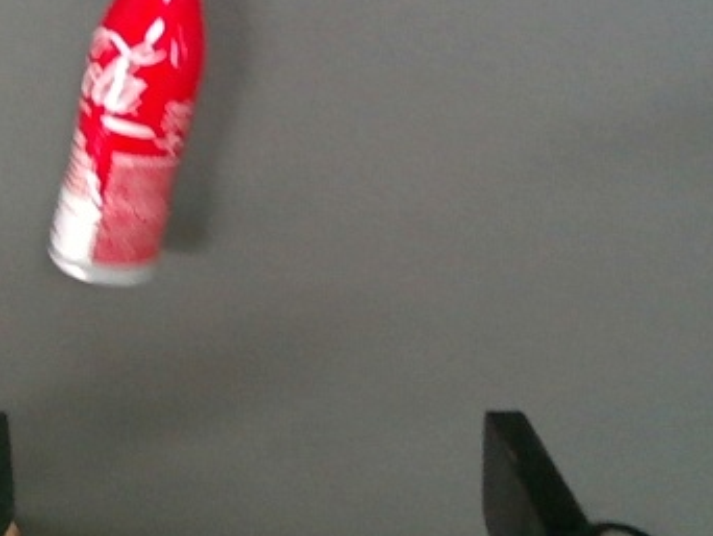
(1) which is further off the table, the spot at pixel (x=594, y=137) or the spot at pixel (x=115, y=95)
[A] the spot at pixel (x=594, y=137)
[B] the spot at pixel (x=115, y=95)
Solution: [B]
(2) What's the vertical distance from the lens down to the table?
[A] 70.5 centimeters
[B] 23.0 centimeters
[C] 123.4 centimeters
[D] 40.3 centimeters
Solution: [D]
